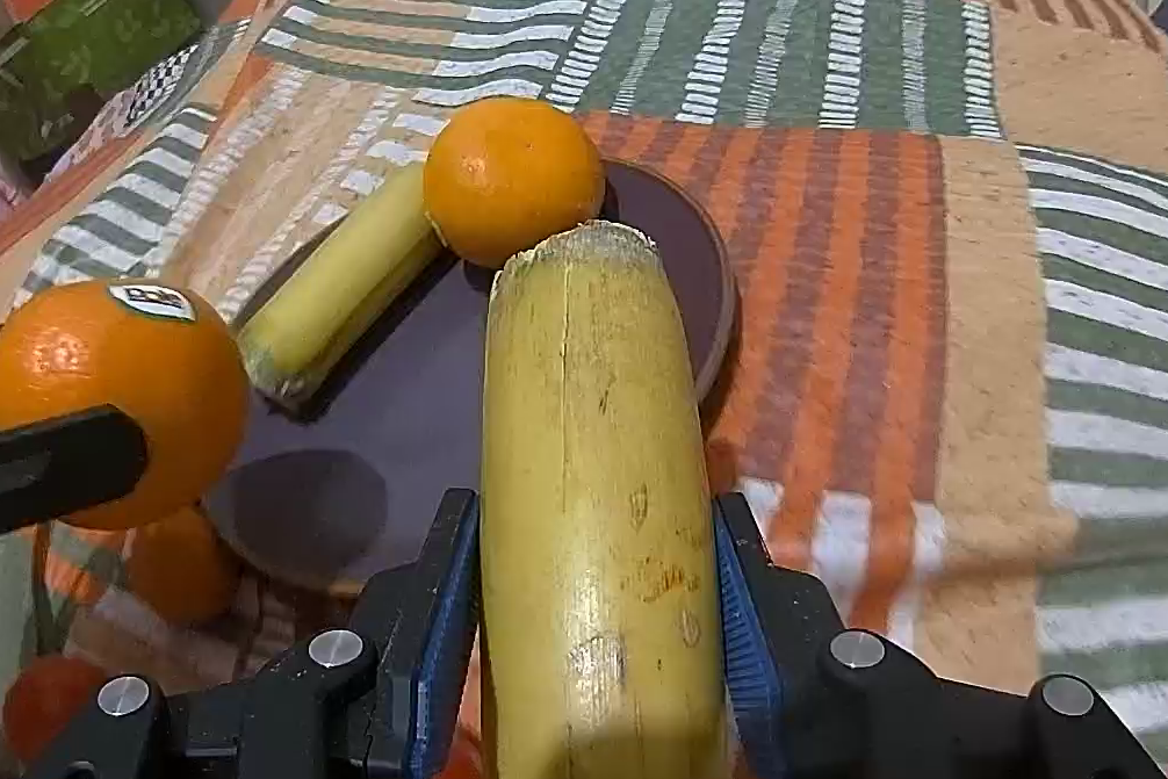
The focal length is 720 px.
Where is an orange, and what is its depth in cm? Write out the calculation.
Pixel: (510, 179)
Edges: (426, 215), (587, 133)
Span in the image = sqrt((587 - 426)^2 + (215 - 133)^2) = 181 px
True span ≈ 6.3 cm
Depth = focal length * true span / span in the image = 720 * 6.3 / 181 = 25.1 cm
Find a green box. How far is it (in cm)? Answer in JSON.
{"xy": [74, 45], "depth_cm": 109.7}
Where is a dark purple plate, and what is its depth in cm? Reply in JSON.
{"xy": [423, 431], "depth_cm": 22.4}
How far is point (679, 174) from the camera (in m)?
0.282
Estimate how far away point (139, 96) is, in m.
0.834
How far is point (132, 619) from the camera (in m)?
0.195
